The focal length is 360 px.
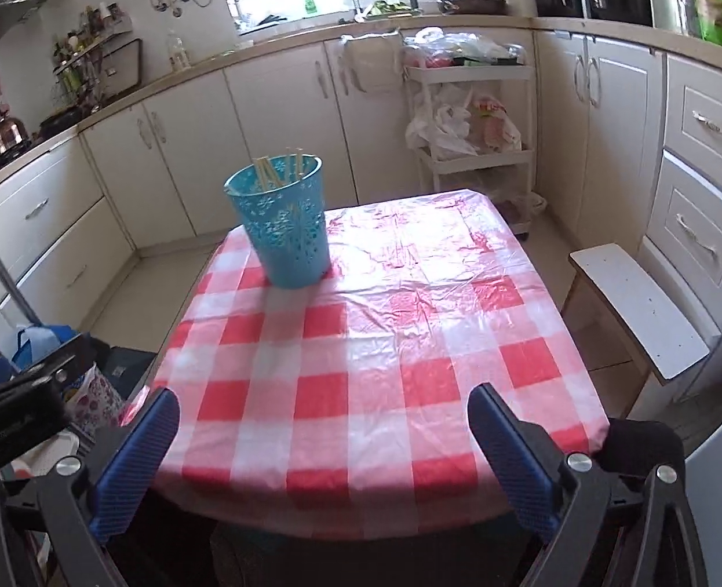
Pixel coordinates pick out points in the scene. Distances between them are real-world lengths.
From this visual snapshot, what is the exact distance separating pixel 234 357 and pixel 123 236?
143.8cm

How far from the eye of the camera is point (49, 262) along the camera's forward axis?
94.2 centimetres

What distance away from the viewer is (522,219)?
114.6 centimetres

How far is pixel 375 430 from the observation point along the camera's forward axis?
311mm

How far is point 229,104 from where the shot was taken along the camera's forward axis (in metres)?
1.09

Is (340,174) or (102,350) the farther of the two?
(340,174)

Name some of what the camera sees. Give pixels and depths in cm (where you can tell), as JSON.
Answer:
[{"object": "white stool", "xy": [638, 309]}, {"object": "chopsticks", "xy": [265, 172], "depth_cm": 48.4}]

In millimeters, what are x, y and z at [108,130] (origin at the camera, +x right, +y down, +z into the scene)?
(-1030, -688, 1088)

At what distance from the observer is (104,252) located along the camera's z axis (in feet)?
4.16

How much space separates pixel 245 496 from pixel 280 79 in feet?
3.98

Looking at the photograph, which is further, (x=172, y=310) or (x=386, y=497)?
(x=172, y=310)

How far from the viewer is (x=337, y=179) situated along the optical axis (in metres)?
1.31

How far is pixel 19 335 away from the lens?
0.57m

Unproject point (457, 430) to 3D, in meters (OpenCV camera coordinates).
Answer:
(0.089, 0.122, 0.297)

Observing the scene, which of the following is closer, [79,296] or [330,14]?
[79,296]

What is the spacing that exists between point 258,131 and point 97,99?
1050 mm

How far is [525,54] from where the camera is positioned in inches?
31.33

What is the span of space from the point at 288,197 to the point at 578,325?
0.89 m
